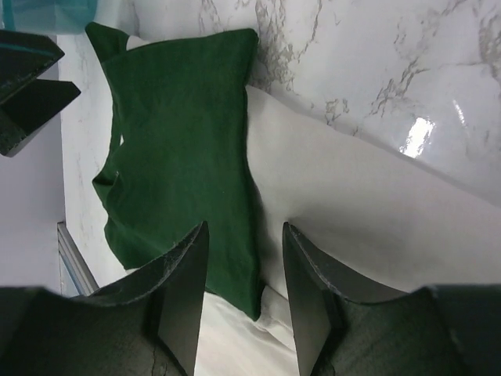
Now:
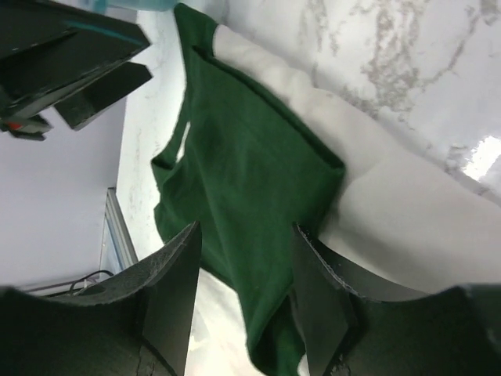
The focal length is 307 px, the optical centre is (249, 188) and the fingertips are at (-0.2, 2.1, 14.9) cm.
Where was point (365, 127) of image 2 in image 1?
[264, 101]
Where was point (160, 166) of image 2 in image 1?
[102, 183]
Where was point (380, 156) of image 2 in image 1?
[280, 123]
